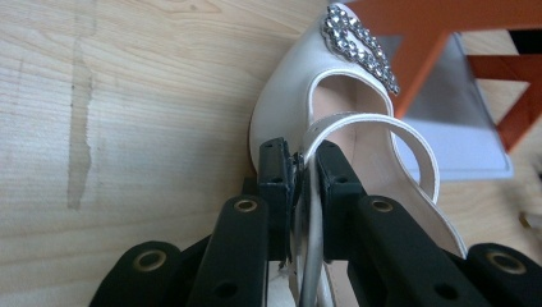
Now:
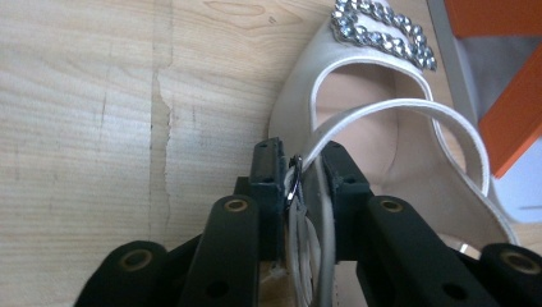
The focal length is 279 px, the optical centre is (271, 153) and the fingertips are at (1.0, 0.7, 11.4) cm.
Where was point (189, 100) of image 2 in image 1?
[111, 67]
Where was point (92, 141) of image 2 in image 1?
[7, 95]
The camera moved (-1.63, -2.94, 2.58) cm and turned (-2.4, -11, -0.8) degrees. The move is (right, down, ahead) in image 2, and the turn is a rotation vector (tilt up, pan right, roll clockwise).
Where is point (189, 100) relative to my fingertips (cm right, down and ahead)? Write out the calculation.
Match in image 1: (111, 67)
Lens distortion: small
Without the rotation = (111, 67) rotated by (2.4, 11, 0.8) degrees = (175, 60)
Shift in y = 60 - 100 = -40 px
Pixels from centre = 60 - 153 = -93 px
Depth = (focal length * move down - pixels from centre * move ahead) / shift = (279 * (-2.94) - (-93) * 2.58) / (-40) = (-820.26 - (-239.94)) / (-40) = -580.32 / (-40) = 14.5 cm
Right of the camera = (x - centre x) * depth / focal length = (189 - 271) * 14.5 / 279 = -4.3 cm
Down from the camera = (y - centre y) * depth / focal length = (100 - 153) * 14.5 / 279 = -2.8 cm
From the fingertips = (right, down, depth) - fingertips = (-4.3, -2.8, 14.5) - (1.0, 0.7, 11.4) = (-5.3, -3.5, 3.1) cm
Between the fingers? no
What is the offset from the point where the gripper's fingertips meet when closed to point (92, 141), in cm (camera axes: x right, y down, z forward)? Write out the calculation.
Match in image 1: (7, 95)
Lens distortion: small
Without the rotation = (7, 95) rotated by (2.4, 11, 0.8) degrees = (93, 89)
Shift in y = 89 - 141 = -52 px
Pixels from centre = 89 - 153 = -64 px
Depth = (focal length * move down - pixels from centre * move ahead) / shift = (279 * (-2.94) - (-64) * 2.58) / (-52) = (-820.26 - (-165.12)) / (-52) = -655.14 / (-52) = 12.6 cm
Right of the camera = (x - centre x) * depth / focal length = (92 - 271) * 12.6 / 279 = -8.1 cm
Down from the camera = (y - centre y) * depth / focal length = (141 - 153) * 12.6 / 279 = -0.5 cm
From the fingertips = (right, down, depth) - fingertips = (-8.1, -0.5, 12.6) - (1.0, 0.7, 11.4) = (-9.1, -1.2, 1.2) cm
Between the fingers? no
